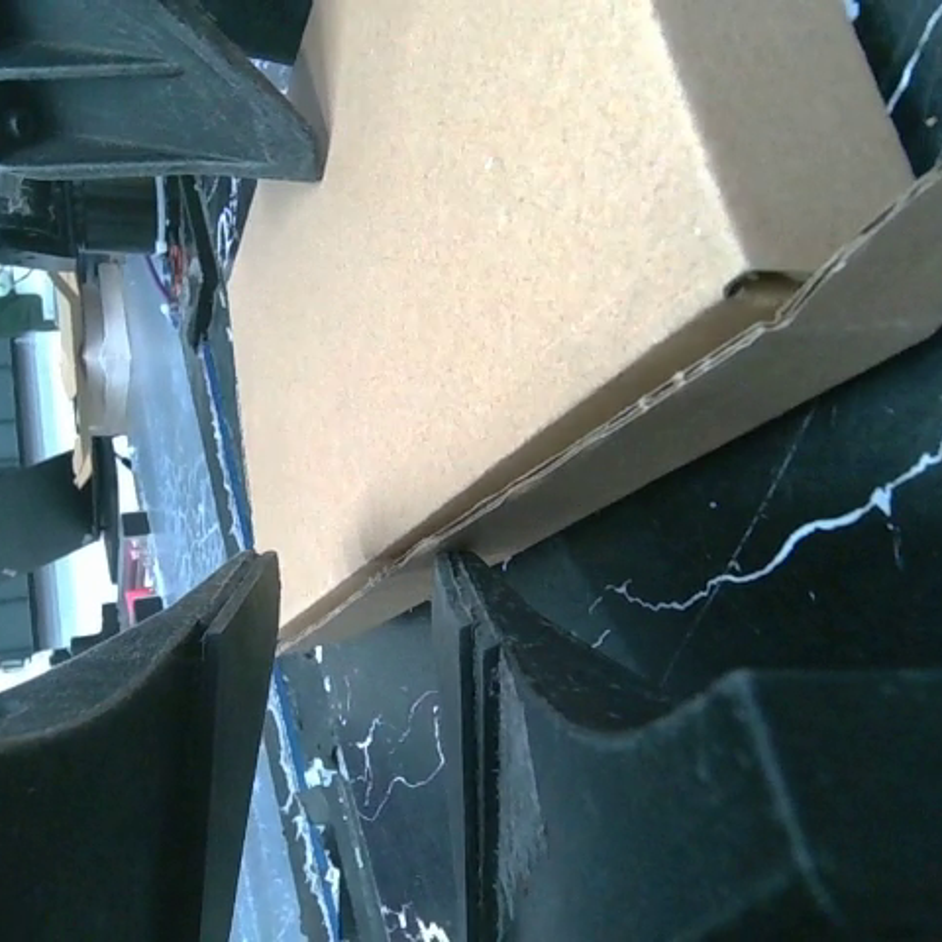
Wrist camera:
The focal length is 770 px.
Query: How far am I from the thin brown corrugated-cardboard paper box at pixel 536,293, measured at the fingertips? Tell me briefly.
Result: The thin brown corrugated-cardboard paper box at pixel 536,293 lies roughly 0.068 meters from the fingertips.
